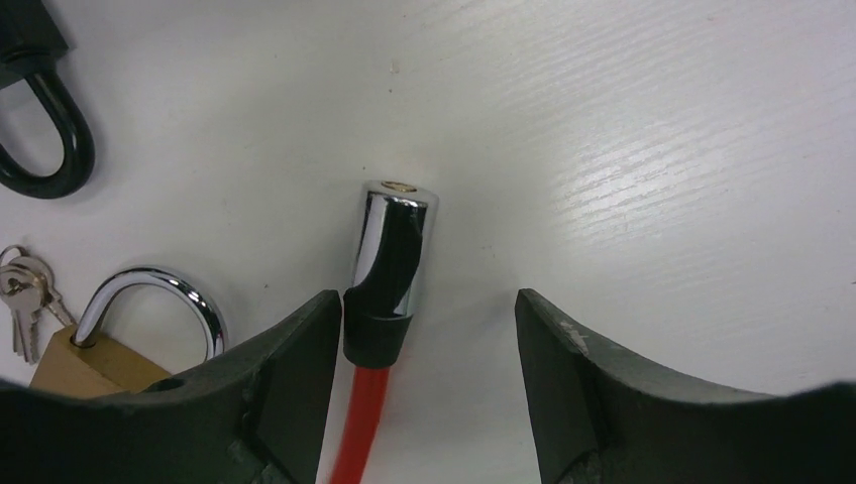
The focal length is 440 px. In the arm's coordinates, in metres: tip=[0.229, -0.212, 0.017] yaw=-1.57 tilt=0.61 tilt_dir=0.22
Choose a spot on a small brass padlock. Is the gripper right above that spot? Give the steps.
Small brass padlock: at (90, 367)
Going straight down, the gripper lands at: (432, 287)
Error right in the image ≈ -0.129 m
Error up in the image ≈ -0.031 m
Image right, in the arm's axes = (cos(yaw), sin(yaw)) = (cos(-1.57), sin(-1.57)) = (0.001, -1.000)
Image up, in the arm's axes = (-sin(yaw), cos(yaw)) = (1.000, 0.001)
Move = error right × image right + error up × image up = -0.129 × (0.001, -1.000) + (-0.031) × (1.000, 0.001) = (-0.031, 0.129) m
Target = tip + move = (0.229, -0.212) + (-0.031, 0.129) = (0.198, -0.083) m
Length of the move = √((-0.031)² + 0.129²) = 0.133 m
Lined up (within 0.02 m)? 0.133 ≥ 0.02, so no
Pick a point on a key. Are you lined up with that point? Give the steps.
Key: at (27, 261)
Going straight down, the gripper lands at: (432, 287)
Error right in the image ≈ -0.160 m
Error up in the image ≈ 0.006 m
Image right, in the arm's axes = (cos(yaw), sin(yaw)) = (cos(-1.57), sin(-1.57)) = (0.001, -1.000)
Image up, in the arm's axes = (-sin(yaw), cos(yaw)) = (1.000, 0.001)
Move = error right × image right + error up × image up = -0.160 × (0.001, -1.000) + 0.006 × (1.000, 0.001) = (0.006, 0.160) m
Target = tip + move = (0.229, -0.212) + (0.006, 0.160) = (0.235, -0.052) m
Length of the move = √(0.006² + 0.160²) = 0.160 m
Lined up (within 0.02 m)? 0.160 ≥ 0.02, so no
